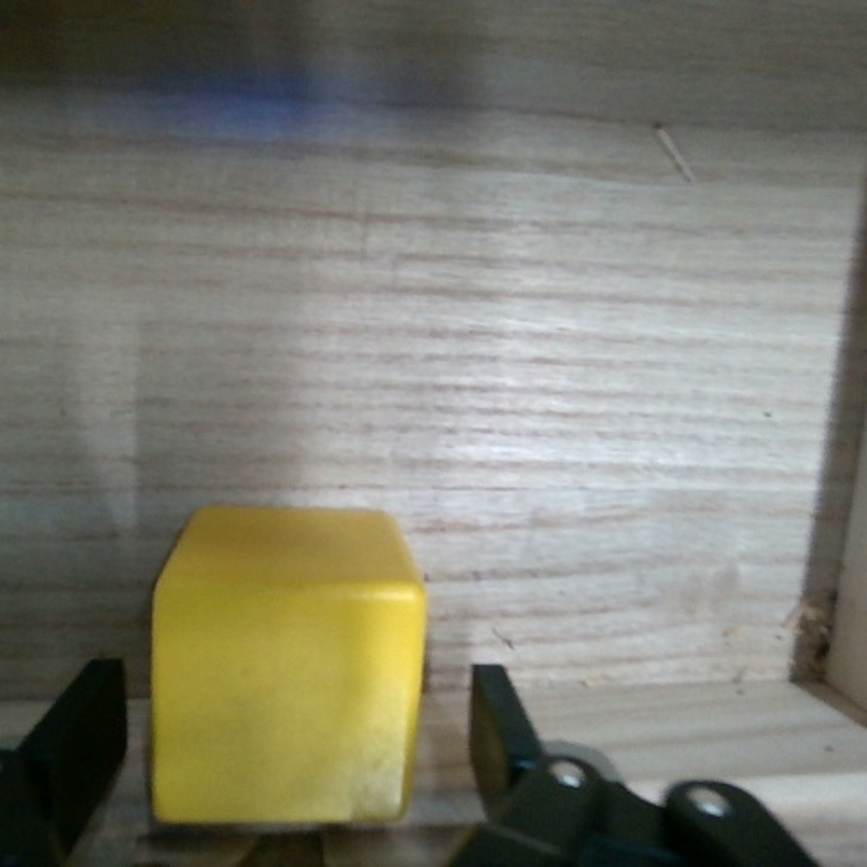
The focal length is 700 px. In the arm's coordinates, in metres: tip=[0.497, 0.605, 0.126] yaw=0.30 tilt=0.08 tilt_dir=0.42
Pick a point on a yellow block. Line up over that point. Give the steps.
Yellow block: pixel (282, 658)
Where the gripper would land: (303, 690)
Offset right in the image ≈ -0.004 m
Offset up in the image ≈ 0.022 m
Image right, in the arm's axes = (cos(yaw), sin(yaw)) = (cos(0.30), sin(0.30)) = (0.955, 0.296)
Image up, in the arm's axes = (-sin(yaw), cos(yaw)) = (-0.296, 0.955)
Move = offset right · image right + offset up · image up = -0.004 · (0.955, 0.296) + 0.022 · (-0.296, 0.955) = (-0.010, 0.020) m
New position = tip + move = (0.497, 0.605) + (-0.010, 0.020) = (0.487, 0.625) m
Distance to move = √((-0.010)² + 0.020²) = 0.022 m
Lined up already (within 0.02 m)? 0.022 ≥ 0.02, so no
